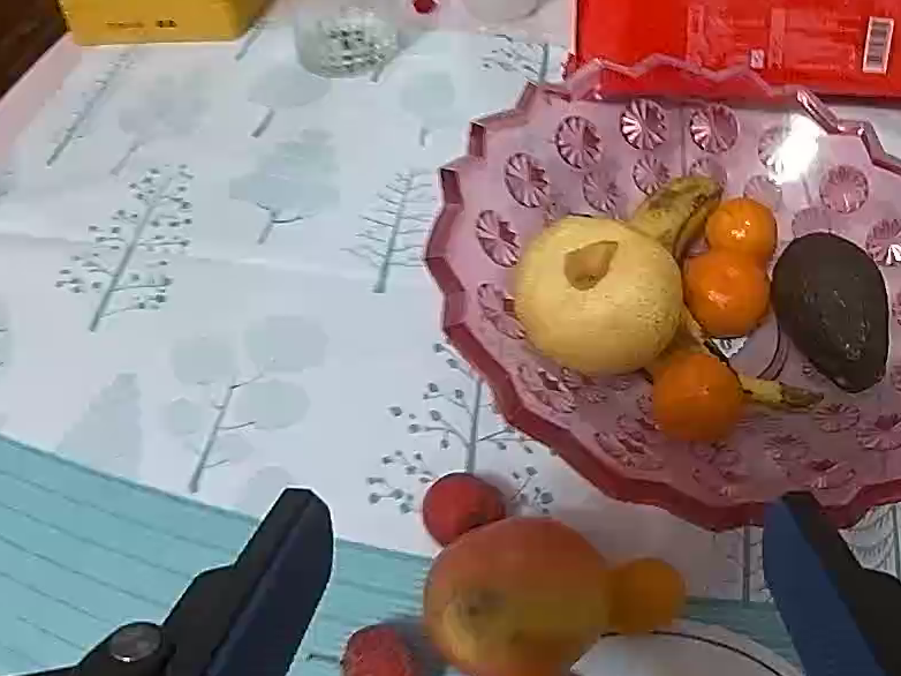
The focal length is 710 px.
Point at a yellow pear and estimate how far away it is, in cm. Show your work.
Pixel: (596, 293)
Opposite edges: (512, 299), (682, 293)
Apparent size = sqrt((682 - 512)^2 + (299 - 293)^2) = 170 px
Real size ≈ 6.9 cm
Distance = focal length * real size / apparent size = 710 * 6.9 / 170 = 28.8 cm
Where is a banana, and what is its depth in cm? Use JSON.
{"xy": [676, 218], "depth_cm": 36.3}
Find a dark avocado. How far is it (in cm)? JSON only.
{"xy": [832, 310], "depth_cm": 31.0}
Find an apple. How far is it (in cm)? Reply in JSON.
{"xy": [515, 599], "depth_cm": 22.2}
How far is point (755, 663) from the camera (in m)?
0.270
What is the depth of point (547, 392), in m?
0.289
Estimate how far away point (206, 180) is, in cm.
40.9
